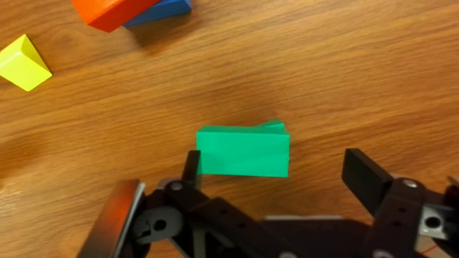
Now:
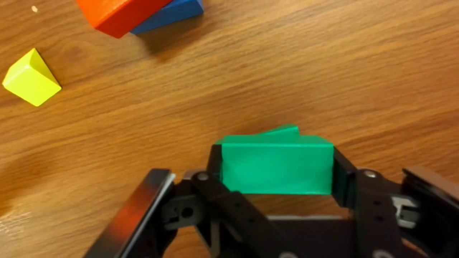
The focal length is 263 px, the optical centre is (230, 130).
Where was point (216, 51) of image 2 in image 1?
[202, 48]
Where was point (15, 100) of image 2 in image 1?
[5, 84]
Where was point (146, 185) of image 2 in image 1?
on the gripper
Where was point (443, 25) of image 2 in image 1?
[405, 36]
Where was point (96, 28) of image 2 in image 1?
[88, 24]
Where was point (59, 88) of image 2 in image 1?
[50, 74]
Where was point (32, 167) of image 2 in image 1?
[23, 148]
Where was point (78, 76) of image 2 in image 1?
[69, 64]
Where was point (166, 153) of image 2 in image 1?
[153, 140]
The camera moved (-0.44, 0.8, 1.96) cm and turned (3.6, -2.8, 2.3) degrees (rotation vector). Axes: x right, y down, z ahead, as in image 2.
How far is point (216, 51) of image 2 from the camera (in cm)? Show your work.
Match in image 1: (202, 48)
Lens distortion: small
Without the rotation = (202, 48) rotated by (-3.6, 2.8, -2.3) degrees = (212, 67)
Shift in y = 67 - 51 = 16 px
Pixels from centre = 67 - 130 = -63 px
Depth = (focal length · move down - pixels from centre · move ahead) / shift = (263 · 0.8 - (-63) · 1.96) / 16 = (210.4 - (-123.48)) / 16 = 333.88 / 16 = 20.9 cm
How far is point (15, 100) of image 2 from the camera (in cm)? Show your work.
Match in image 1: (5, 84)
Lens distortion: small
Without the rotation = (5, 84) rotated by (-3.6, 2.8, -2.3) degrees = (27, 111)
Shift in x = 27 - 15 = 12 px
Pixels from centre = 27 - 230 = -203 px
Depth = (focal length · move right - pixels from centre · move ahead) / shift = (263 · (-0.44) - (-203) · 1.96) / 12 = (-115.72 - (-397.88)) / 12 = 282.16 / 12 = 23.5 cm
